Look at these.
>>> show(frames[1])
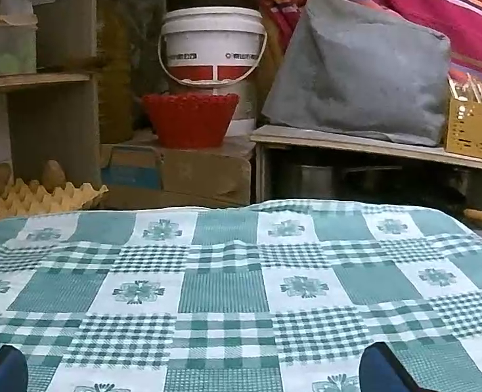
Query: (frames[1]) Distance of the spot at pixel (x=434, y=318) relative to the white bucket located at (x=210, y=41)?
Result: around 93.0 cm
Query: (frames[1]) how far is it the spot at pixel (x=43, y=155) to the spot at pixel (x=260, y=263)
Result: around 71.2 cm
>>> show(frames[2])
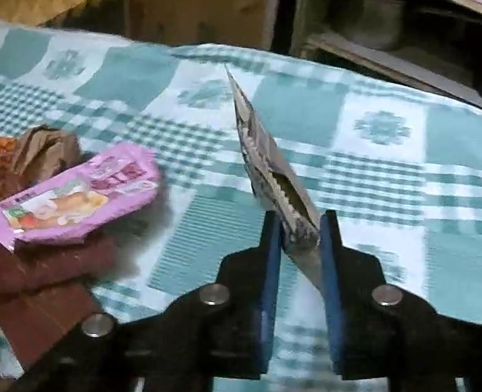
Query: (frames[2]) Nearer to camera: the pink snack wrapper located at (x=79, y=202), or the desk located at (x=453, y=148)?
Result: the pink snack wrapper
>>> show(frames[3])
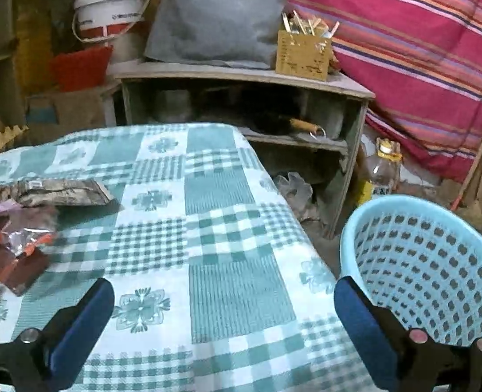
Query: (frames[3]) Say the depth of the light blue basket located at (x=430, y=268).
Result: around 32.6 cm
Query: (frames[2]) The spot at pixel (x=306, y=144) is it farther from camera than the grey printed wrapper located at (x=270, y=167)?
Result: yes
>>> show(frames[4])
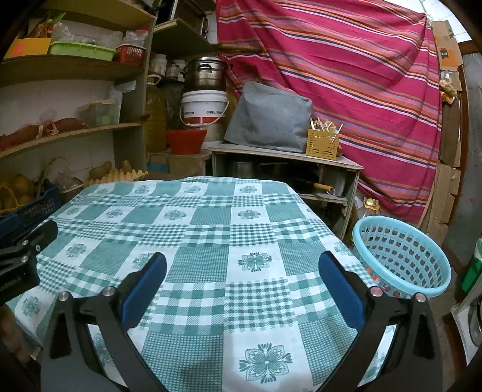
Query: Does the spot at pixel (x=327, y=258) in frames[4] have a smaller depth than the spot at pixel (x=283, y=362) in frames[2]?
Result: yes
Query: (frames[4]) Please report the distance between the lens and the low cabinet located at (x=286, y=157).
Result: around 81.4 cm
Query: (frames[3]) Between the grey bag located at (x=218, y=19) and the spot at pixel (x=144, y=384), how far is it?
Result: around 85.9 cm
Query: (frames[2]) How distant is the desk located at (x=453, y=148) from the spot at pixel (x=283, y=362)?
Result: around 23.9 cm
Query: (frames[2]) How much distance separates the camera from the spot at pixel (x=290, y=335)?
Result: around 19.8 cm
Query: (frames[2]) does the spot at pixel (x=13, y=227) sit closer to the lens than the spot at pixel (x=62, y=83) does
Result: yes
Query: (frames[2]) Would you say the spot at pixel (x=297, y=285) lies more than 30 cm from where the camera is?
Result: no
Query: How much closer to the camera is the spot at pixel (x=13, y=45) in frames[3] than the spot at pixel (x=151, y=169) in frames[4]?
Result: 39.0 cm
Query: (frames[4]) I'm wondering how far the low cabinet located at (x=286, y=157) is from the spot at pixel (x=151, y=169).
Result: around 68.8 cm
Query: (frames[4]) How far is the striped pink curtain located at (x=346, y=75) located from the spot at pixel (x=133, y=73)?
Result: around 128.4 cm
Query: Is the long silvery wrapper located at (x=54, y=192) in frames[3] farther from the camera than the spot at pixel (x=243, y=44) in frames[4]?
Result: no
